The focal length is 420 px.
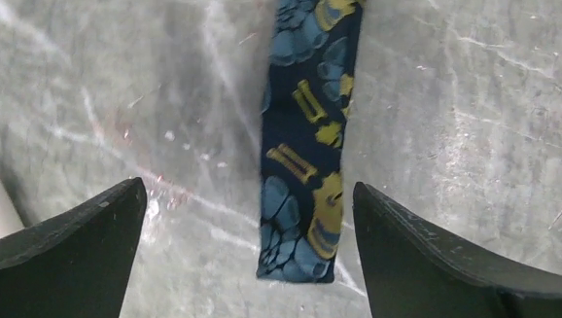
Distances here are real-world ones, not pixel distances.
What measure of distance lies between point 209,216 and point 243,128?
0.159 ft

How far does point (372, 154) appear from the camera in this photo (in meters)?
0.20

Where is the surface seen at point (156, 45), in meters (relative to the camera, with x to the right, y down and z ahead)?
(-0.060, -0.055, 0.198)

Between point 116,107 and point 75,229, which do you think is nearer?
point 75,229

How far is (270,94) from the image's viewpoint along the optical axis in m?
0.17

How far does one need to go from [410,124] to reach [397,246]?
0.361 ft

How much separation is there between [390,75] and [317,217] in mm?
79

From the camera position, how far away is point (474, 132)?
199 millimetres

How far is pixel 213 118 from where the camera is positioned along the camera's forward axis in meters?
0.20

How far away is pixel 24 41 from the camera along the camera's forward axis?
7.88 inches

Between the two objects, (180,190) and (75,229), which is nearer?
(75,229)

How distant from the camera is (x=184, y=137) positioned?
0.21 metres

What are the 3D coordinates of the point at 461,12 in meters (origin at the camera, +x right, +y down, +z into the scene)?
(0.081, -0.066, 0.188)

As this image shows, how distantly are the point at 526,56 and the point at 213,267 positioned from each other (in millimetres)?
181

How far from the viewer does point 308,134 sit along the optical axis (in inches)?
6.72

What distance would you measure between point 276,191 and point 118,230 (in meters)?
0.06

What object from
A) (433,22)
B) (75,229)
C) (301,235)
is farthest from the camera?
(433,22)

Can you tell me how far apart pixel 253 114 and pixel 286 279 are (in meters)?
0.08

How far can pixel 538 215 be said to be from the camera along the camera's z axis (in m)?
0.21

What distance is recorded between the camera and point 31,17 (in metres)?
0.20

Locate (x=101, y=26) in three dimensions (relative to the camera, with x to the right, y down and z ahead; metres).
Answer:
(-0.087, -0.064, 0.197)

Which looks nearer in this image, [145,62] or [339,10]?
[339,10]

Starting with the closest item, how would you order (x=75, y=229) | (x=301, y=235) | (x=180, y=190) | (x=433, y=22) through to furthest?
(x=75, y=229)
(x=301, y=235)
(x=433, y=22)
(x=180, y=190)
